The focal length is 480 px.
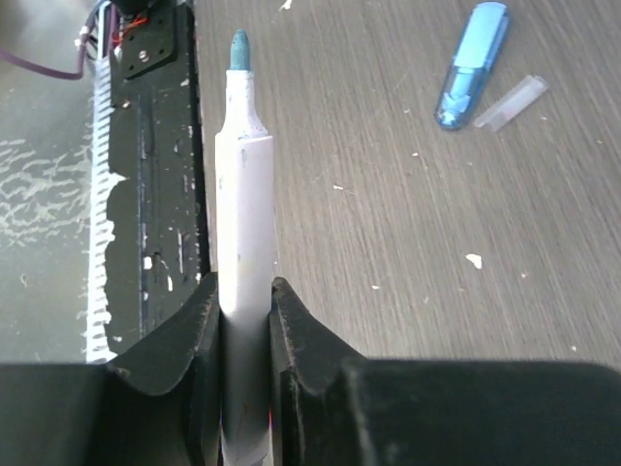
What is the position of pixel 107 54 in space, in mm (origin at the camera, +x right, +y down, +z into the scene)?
(-229, -202, 512)

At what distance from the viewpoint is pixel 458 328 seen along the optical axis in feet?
0.965

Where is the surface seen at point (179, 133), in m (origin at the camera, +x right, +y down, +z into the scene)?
(-0.123, -0.093, 0.434)

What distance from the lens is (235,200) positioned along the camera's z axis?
0.100 metres

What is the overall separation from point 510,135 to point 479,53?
0.058m

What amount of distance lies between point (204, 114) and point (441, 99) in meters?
0.210

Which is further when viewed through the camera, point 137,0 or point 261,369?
point 137,0

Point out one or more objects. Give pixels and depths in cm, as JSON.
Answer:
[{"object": "white pen", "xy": [246, 200], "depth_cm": 10.1}]

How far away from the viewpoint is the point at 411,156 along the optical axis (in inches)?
13.22

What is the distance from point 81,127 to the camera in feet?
1.625

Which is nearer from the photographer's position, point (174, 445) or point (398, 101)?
point (174, 445)

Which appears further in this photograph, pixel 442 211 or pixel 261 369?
pixel 442 211

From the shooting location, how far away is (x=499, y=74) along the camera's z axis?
1.074 feet

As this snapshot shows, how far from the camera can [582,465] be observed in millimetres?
32

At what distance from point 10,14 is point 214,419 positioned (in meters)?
0.779

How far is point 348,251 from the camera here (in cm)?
33.5

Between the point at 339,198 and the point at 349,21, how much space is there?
152mm

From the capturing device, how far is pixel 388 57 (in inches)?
14.39
